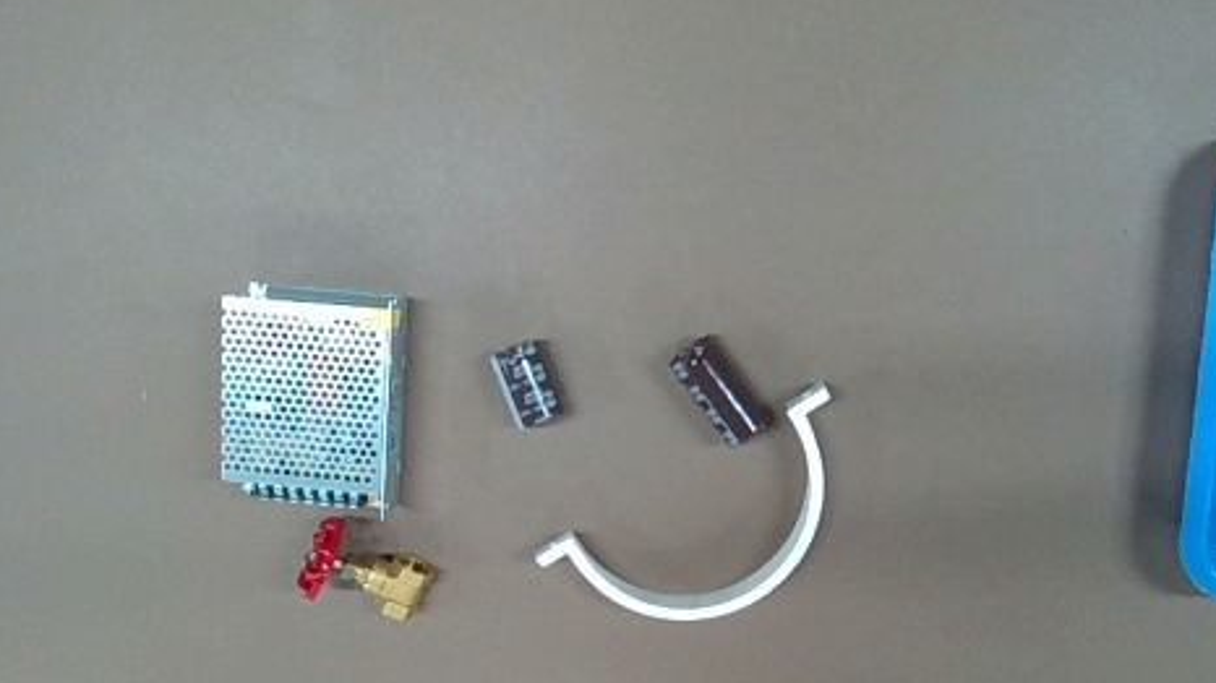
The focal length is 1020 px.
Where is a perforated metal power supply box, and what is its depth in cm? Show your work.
Location: (311, 358)
Edges: (306, 501), (315, 290)
Span in the image = sqrt((315 - 306)^2 + (501 - 290)^2) = 211 px
Real span: about 12.3 cm
Depth = focal length * real span / span in the image = 1020 * 12.3 / 211 = 59.5 cm
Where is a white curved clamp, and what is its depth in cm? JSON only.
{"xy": [752, 587], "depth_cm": 60.5}
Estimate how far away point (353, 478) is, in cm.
59.0
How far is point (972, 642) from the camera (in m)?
0.624
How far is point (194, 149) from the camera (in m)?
0.595
